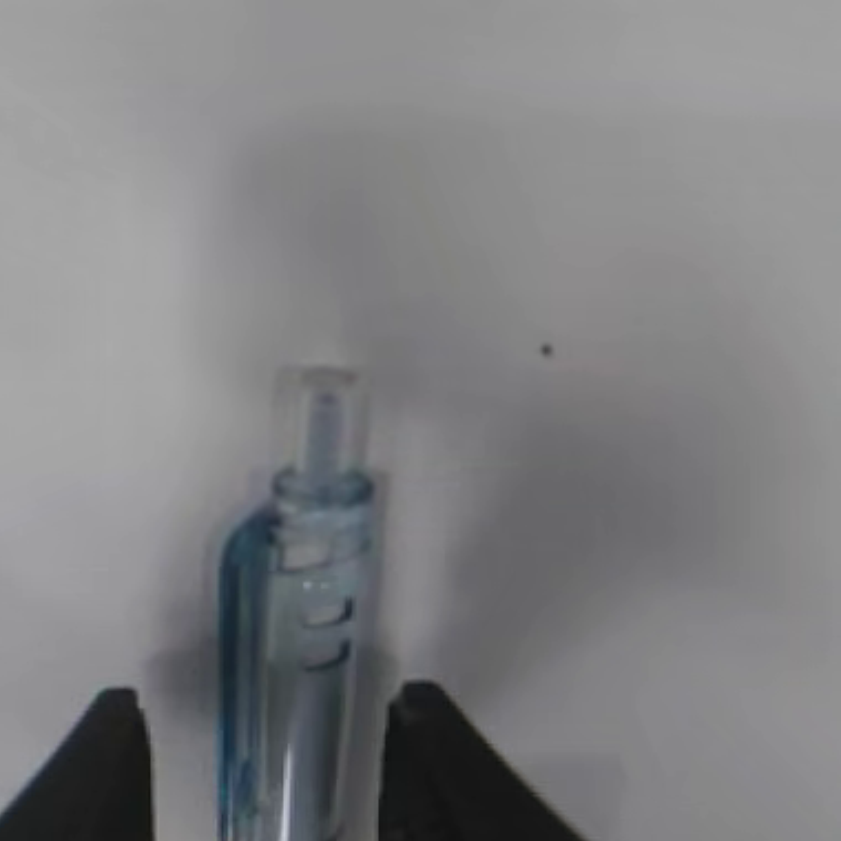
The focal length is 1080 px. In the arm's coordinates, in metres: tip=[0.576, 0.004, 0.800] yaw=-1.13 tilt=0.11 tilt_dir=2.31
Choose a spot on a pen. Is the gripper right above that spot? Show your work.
Pen: pixel (306, 662)
Where the gripper would land: (259, 717)
Error right in the image ≈ 0.005 m
Error up in the image ≈ 0.008 m
Image right, in the arm's axes = (cos(yaw), sin(yaw)) = (cos(-1.13), sin(-1.13)) = (0.427, -0.904)
Image up, in the arm's axes = (-sin(yaw), cos(yaw)) = (0.904, 0.427)
Move = error right · image right + error up · image up = 0.005 · (0.427, -0.904) + 0.008 · (0.904, 0.427) = (0.009, -0.001) m
Target = tip + move = (0.576, 0.004) + (0.009, -0.001) = (0.585, 0.003) m
Length of the move = √(0.009² + (-0.001)²) = 0.009 m
Lined up (within 0.02 m)? 0.009 < 0.02, so yes
